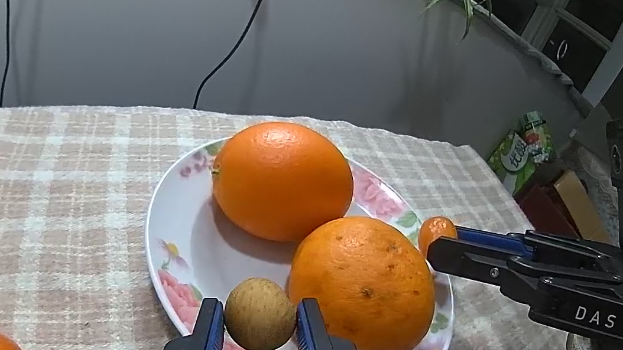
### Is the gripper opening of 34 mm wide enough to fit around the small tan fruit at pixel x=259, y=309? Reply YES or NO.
YES

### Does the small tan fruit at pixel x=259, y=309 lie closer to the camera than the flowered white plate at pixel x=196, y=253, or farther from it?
closer

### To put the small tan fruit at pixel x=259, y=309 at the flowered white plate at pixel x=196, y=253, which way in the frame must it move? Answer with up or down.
up

